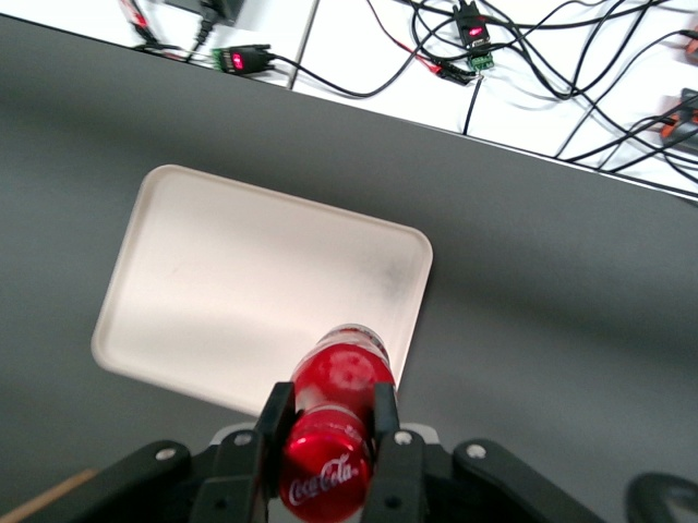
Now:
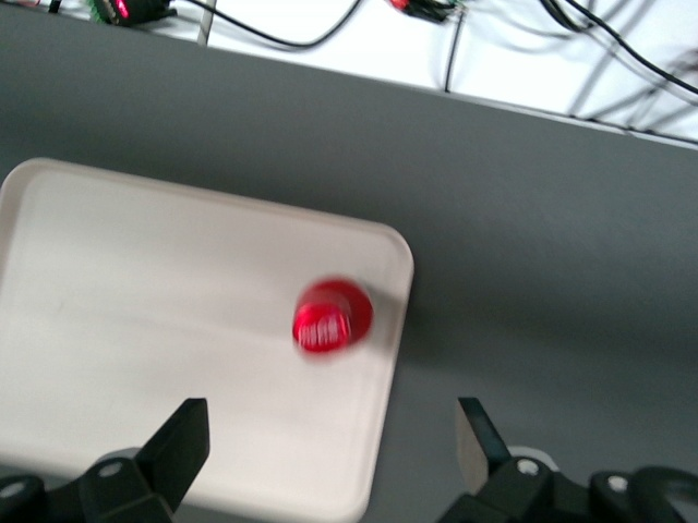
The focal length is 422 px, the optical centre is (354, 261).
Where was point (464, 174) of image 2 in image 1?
[474, 195]
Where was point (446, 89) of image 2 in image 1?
[465, 133]
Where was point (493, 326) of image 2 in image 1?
[488, 307]
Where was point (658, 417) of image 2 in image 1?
[608, 384]
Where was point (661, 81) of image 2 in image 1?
[625, 136]
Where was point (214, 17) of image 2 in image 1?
[298, 71]
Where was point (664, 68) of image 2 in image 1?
[628, 128]
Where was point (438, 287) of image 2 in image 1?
[450, 275]
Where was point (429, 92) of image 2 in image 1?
[452, 134]
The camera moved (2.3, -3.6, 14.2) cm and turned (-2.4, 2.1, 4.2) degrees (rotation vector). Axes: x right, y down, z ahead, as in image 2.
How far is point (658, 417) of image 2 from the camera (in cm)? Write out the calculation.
Match in image 1: (608, 384)
Lens distortion: small
Without the rotation = (608, 384) rotated by (2.4, -2.1, -4.2) degrees = (592, 345)
Disparity in y = 345 - 417 = -72 px
Pixels from centre = 345 - 261 = 84 px
Depth = (focal length * move down - pixels from centre * move ahead) / disparity = (422 * (-3.6) - 84 * 14.2) / (-72) = (-1519.2 - 1192.8) / (-72) = -2712 / (-72) = 37.7 cm
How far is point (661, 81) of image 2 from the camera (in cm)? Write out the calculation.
Match in image 1: (625, 136)
Lens distortion: small
Without the rotation = (625, 136) rotated by (2.4, -2.1, -4.2) degrees = (597, 101)
Disparity in x = 597 - 661 = -64 px
Pixels from centre = 597 - 354 = 243 px
Depth = (focal length * move right - pixels from centre * move ahead) / disparity = (422 * 2.3 - 243 * 14.2) / (-64) = (970.6 - 3450.6) / (-64) = -2480 / (-64) = 38.8 cm
